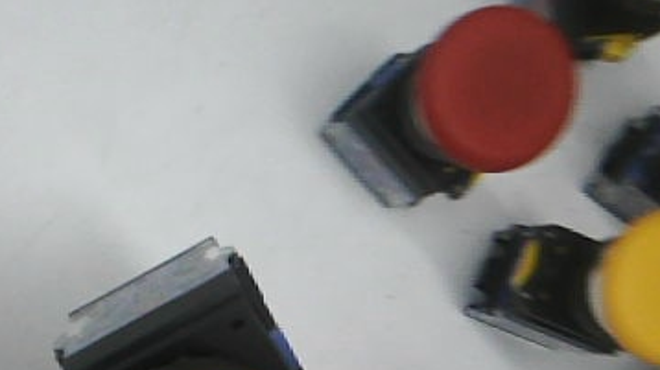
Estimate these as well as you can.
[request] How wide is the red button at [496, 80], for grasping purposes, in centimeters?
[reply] approximately 3.9 cm
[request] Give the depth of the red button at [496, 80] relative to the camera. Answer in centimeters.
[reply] approximately 20.6 cm
